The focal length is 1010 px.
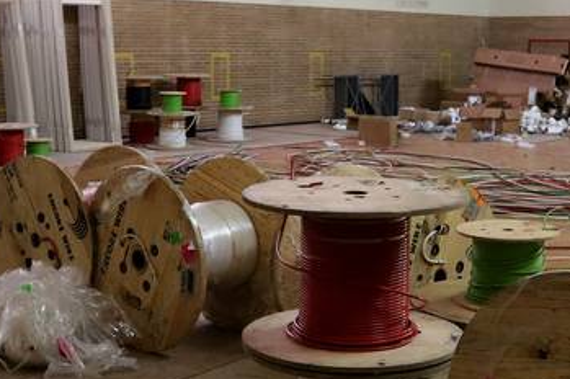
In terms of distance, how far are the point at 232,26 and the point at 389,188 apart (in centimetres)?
1174

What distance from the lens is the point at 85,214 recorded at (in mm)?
4527

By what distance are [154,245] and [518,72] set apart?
47.9 ft

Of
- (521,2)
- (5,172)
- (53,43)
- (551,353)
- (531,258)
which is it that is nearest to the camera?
(551,353)

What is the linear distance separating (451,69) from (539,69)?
200 centimetres

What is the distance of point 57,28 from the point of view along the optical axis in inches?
465

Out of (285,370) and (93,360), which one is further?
(93,360)

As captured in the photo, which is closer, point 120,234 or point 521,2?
point 120,234

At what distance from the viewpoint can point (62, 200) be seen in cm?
464

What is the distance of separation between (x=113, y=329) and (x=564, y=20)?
15.8 meters

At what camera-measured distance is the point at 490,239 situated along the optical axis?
3.68 meters

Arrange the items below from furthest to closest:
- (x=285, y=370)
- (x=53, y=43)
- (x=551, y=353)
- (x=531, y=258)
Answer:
1. (x=53, y=43)
2. (x=531, y=258)
3. (x=285, y=370)
4. (x=551, y=353)

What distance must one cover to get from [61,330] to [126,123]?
925cm

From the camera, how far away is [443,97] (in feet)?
61.9

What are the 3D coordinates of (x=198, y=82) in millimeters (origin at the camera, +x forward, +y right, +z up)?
(13325, -1150, 1417)

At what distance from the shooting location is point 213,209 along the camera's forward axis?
4.57 metres

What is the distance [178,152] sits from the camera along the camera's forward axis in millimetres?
11976

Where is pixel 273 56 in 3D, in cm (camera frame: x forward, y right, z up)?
(1561, -18, 206)

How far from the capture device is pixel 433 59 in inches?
737

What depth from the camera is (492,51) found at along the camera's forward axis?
18.1 m

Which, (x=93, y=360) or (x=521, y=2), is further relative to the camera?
(x=521, y=2)

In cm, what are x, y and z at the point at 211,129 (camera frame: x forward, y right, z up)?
(1468, -108, 87)

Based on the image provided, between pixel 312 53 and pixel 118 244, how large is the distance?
12114mm
